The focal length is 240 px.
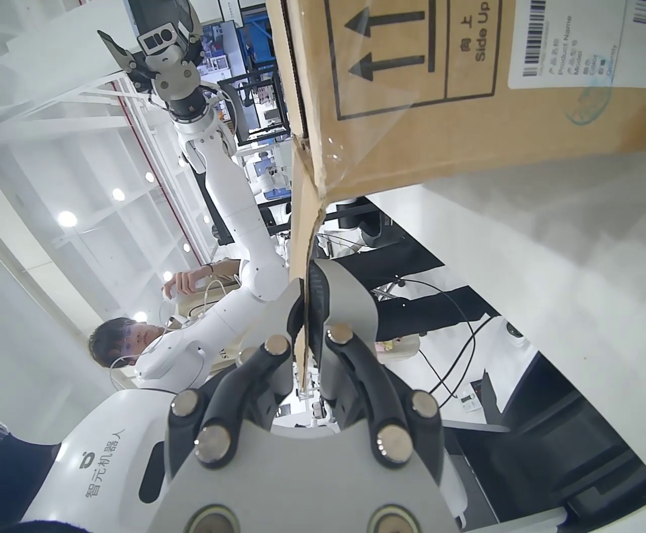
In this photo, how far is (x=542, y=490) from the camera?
1.401ft

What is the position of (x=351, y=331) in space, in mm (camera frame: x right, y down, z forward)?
(12, 22, 85)

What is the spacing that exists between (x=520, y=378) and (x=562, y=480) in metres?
0.20

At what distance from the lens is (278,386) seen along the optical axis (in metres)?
0.08

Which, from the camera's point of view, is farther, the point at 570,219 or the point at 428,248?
the point at 428,248

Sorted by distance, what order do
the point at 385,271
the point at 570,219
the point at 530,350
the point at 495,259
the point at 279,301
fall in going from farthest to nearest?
the point at 385,271 > the point at 530,350 > the point at 495,259 > the point at 570,219 > the point at 279,301

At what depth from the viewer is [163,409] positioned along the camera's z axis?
35.5 cm

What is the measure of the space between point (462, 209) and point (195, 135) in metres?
0.45

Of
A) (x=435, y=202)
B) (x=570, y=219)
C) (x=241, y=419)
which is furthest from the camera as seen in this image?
(x=435, y=202)

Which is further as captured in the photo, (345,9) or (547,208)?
(547,208)

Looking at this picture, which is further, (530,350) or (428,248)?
(530,350)

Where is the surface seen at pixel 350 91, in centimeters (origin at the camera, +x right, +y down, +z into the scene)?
(1.1, -5.7, 7.5)

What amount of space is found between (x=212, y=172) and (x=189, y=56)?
18.3 centimetres

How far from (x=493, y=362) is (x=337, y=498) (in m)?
0.76

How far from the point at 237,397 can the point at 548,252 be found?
0.775 ft

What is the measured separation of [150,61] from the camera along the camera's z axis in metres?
0.32

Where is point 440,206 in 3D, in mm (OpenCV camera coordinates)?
(158, -79, 305)

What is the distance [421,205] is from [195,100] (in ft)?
1.31

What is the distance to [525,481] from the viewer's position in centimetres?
44.0

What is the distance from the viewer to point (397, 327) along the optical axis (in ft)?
3.04

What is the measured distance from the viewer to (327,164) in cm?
8.4

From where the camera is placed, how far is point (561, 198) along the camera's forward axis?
0.516 ft

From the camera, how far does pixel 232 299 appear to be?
1.754 feet
